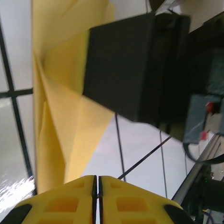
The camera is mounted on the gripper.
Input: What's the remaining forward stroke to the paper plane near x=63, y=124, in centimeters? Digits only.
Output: 5.5
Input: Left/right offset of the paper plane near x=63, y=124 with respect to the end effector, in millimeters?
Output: left: 26
